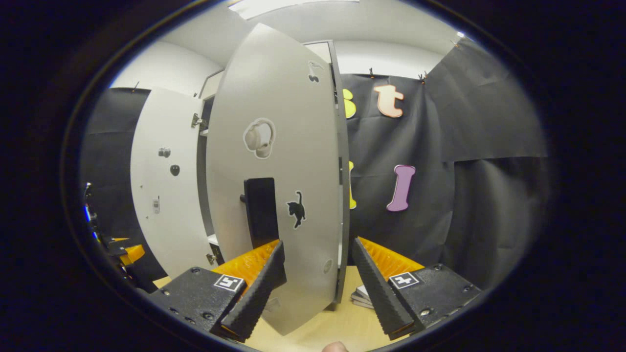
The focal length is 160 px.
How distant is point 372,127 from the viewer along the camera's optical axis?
0.796 metres

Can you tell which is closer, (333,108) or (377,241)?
(333,108)

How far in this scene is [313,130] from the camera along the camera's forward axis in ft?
0.855

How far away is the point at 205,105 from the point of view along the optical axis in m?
0.423

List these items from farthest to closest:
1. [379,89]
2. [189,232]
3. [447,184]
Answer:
[379,89], [447,184], [189,232]

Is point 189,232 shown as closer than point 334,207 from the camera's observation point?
No

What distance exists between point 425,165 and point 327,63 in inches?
29.95

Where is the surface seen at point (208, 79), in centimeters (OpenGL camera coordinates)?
(-44.6, 47.5, -40.6)

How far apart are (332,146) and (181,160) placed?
1.500 feet

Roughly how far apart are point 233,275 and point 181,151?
1.606ft

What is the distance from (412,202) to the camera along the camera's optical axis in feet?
2.459

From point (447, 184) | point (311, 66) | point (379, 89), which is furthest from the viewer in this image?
point (379, 89)

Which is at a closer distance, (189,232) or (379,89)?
(189,232)

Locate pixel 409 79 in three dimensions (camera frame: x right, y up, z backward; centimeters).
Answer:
(65.3, 77.1, -70.9)

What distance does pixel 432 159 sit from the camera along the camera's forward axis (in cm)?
69.4

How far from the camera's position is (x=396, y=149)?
76.4 centimetres

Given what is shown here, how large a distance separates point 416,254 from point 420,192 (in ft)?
1.543

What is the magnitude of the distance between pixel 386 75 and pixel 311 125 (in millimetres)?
1002

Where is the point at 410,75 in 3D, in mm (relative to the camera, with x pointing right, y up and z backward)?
(686, 837, -711)

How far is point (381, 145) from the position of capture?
0.788 metres

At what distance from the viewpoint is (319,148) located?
272mm

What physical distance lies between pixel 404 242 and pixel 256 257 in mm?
960

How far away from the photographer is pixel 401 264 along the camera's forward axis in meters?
0.087
